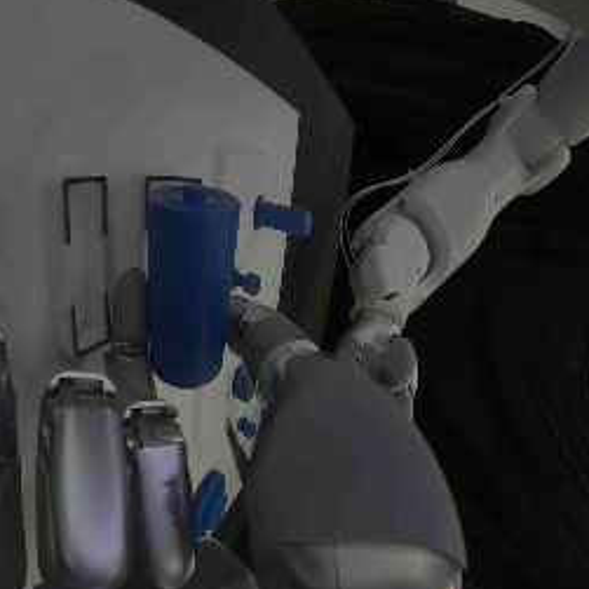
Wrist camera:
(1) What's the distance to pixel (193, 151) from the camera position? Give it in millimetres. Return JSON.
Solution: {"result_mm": 168}
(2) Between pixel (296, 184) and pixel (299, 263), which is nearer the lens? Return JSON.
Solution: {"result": "pixel (296, 184)"}
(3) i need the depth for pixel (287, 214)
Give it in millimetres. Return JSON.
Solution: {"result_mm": 237}
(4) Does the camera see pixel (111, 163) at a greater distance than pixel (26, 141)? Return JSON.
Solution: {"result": true}
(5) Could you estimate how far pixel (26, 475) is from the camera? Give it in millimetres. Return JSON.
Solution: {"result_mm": 88}
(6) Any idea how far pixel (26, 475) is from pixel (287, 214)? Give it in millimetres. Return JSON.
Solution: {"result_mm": 210}
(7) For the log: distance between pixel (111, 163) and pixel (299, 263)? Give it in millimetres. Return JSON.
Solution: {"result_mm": 314}
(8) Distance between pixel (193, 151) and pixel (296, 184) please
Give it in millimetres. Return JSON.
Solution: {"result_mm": 198}
